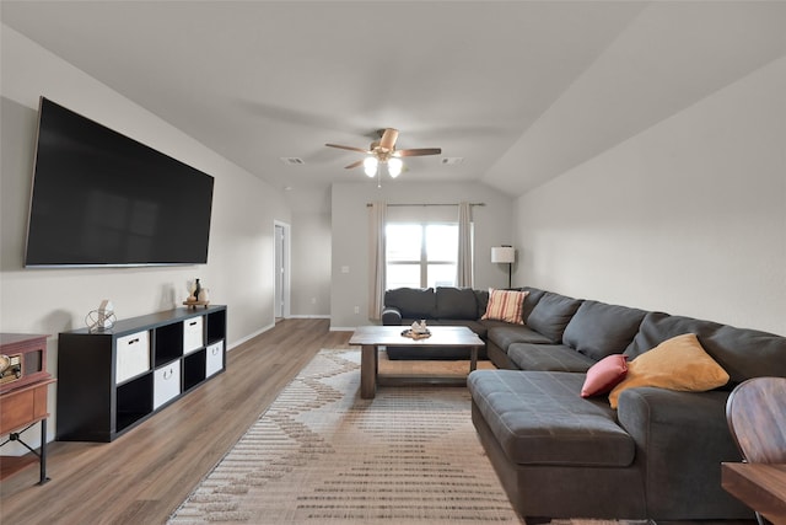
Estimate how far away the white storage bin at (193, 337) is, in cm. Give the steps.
Endpoints: (193, 317), (193, 351)
Physical span ≈ 32.3 cm
Span in pixels = 351 - 317 = 34 px
Focal length ≈ 360 px
Distance from the camera = focal length · physical span / span in pixels = 360 · 32.3 / 34 = 342.0 cm
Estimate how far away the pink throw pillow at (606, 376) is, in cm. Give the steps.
Endpoints: (580, 394), (627, 359)
Physical span ≈ 34.4 cm
Span in pixels = √((627 - 580)² + (394 - 359)²) = 59 px
Distance from the camera = focal length · physical span / span in pixels = 360 · 34.4 / 59 = 209.9 cm
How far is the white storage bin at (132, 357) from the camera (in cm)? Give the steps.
Endpoints: (148, 330), (116, 383)
Physical span ≈ 45.6 cm
Span in pixels = √((148 - 116)² + (383 - 330)²) = 62 px
Distance from the camera = focal length · physical span / span in pixels = 360 · 45.6 / 62 = 264.8 cm
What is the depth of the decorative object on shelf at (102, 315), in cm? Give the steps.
Endpoints: (102, 300), (102, 331)
Physical span ≈ 22.8 cm
Span in pixels = 331 - 300 = 31 px
Distance from the camera = focal length · physical span / span in pixels = 360 · 22.8 / 31 = 264.8 cm
